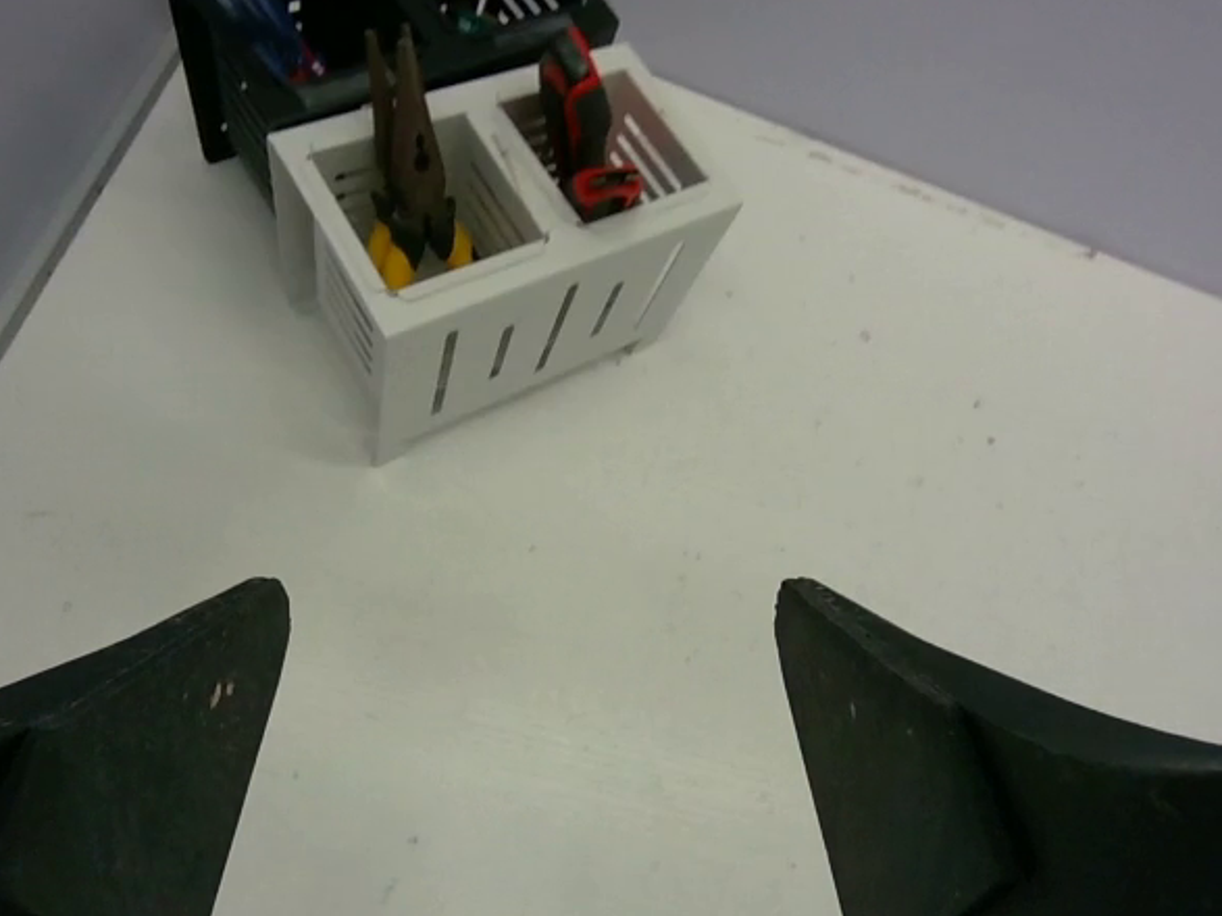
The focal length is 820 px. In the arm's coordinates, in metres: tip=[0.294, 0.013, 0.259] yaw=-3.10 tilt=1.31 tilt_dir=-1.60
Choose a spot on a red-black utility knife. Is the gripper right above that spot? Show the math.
Red-black utility knife: at (588, 138)
Where the gripper would land: (413, 758)
Error right in the picture ≈ 0.046 m
Error up in the picture ≈ 0.244 m
Picture right, in the arm's axes = (cos(yaw), sin(yaw)) = (cos(-3.10), sin(-3.10)) = (-0.999, -0.042)
Picture up, in the arm's axes = (-sin(yaw), cos(yaw)) = (0.042, -0.999)
Move = error right × picture right + error up × picture up = 0.046 × (-0.999, -0.042) + 0.244 × (0.042, -0.999) = (-0.036, -0.246) m
Goal = tip + move = (0.294, 0.013) + (-0.036, -0.246) = (0.258, -0.233) m
Length of the move = √((-0.036)² + (-0.246)²) = 0.249 m
Lined up (within 0.02 m)? 0.249 ≥ 0.02, so no
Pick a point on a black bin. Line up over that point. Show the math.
Black bin: at (234, 90)
Where the gripper would land: (413, 758)
Error right in the picture ≈ -0.112 m
Error up in the picture ≈ 0.283 m
Picture right, in the arm's axes = (cos(yaw), sin(yaw)) = (cos(-3.10), sin(-3.10)) = (-0.999, -0.042)
Picture up, in the arm's axes = (-sin(yaw), cos(yaw)) = (0.042, -0.999)
Move = error right × picture right + error up × picture up = -0.112 × (-0.999, -0.042) + 0.283 × (0.042, -0.999) = (0.124, -0.278) m
Goal = tip + move = (0.294, 0.013) + (0.124, -0.278) = (0.418, -0.265) m
Length of the move = √(0.124² + (-0.278)²) = 0.304 m
Lined up already (within 0.02 m)? 0.304 ≥ 0.02, so no
